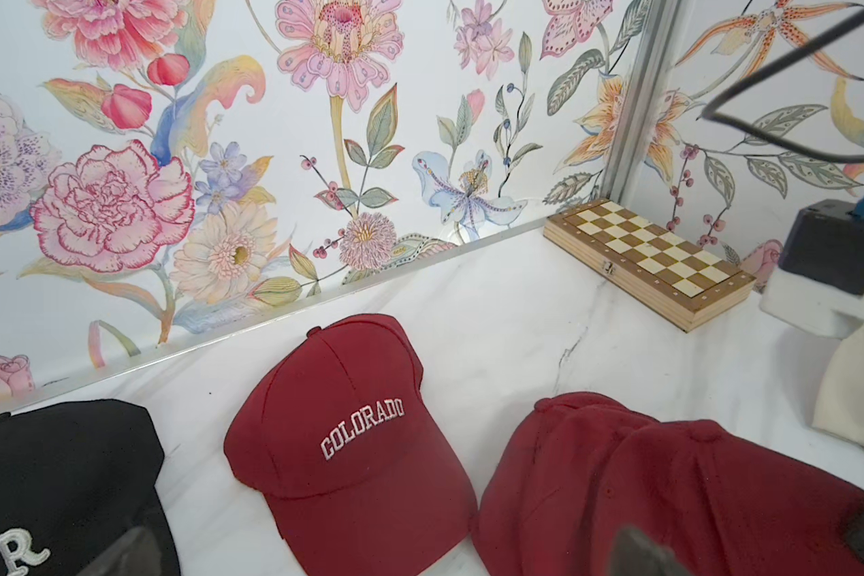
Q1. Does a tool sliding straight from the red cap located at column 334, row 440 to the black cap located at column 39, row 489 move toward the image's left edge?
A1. Yes.

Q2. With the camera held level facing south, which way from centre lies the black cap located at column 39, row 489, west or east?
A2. East.

